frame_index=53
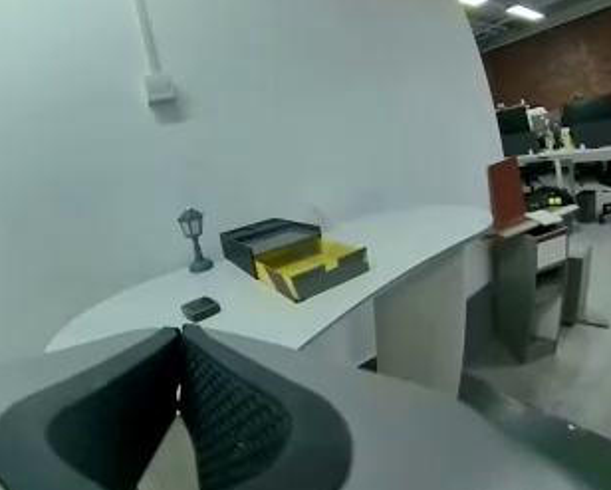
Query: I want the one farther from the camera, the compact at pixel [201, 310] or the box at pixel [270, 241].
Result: Looking at the compact at pixel [201, 310] and the box at pixel [270, 241], the one further back is the box.
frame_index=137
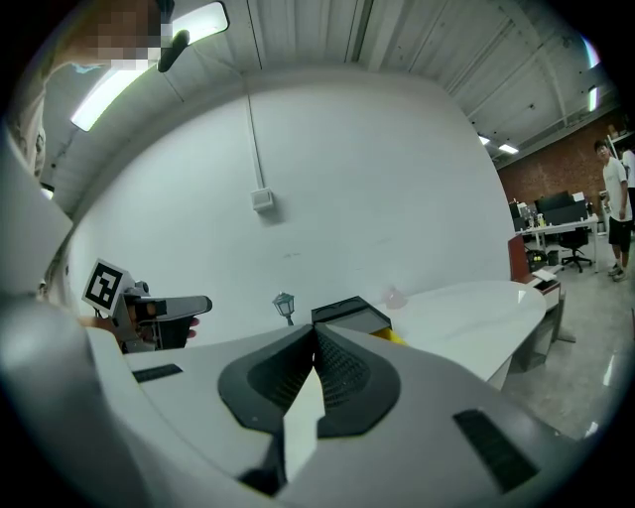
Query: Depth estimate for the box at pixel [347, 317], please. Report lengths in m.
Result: The box at pixel [347, 317] has a depth from the camera of 0.468 m.
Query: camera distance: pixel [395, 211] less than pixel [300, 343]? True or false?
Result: false
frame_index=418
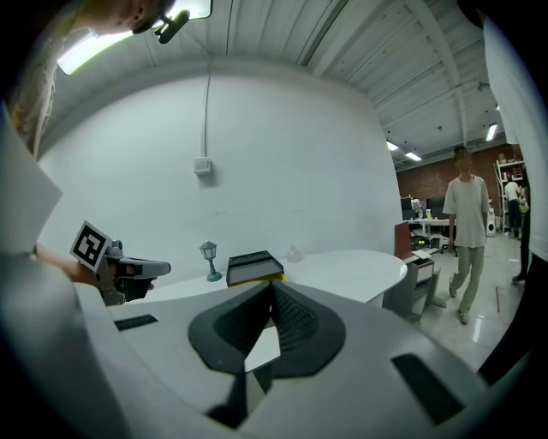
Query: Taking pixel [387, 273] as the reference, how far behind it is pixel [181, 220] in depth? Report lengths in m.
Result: Relative to the camera, pixel [181, 220] is deeper than pixel [387, 273] by 0.246 m.
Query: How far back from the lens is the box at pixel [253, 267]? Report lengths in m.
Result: Seen from the camera, the box at pixel [253, 267] lies at a depth of 0.514 m.
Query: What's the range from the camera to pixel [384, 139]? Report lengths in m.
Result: Pixel [384, 139] appears at a camera distance of 1.181 m.
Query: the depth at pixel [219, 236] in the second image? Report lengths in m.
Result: By my estimate, pixel [219, 236] in the second image is 0.617 m from the camera.
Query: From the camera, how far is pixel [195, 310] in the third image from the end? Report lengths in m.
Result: By my estimate, pixel [195, 310] in the third image from the end is 0.576 m from the camera.
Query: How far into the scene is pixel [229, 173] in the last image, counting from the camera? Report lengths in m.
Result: Pixel [229, 173] in the last image lies at roughly 0.685 m from the camera.
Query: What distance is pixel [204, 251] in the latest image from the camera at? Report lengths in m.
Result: Pixel [204, 251] in the latest image lies at roughly 0.531 m from the camera.
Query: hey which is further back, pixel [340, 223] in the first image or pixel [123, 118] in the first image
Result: When pixel [340, 223] in the first image and pixel [123, 118] in the first image are compared by camera distance, the farther is pixel [340, 223] in the first image.
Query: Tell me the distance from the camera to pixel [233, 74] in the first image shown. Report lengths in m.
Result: Pixel [233, 74] in the first image shown appears at a camera distance of 0.902 m.
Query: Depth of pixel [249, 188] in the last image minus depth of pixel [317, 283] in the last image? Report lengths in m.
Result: Compared with pixel [317, 283] in the last image, pixel [249, 188] in the last image is farther from the lens by 0.293 m.
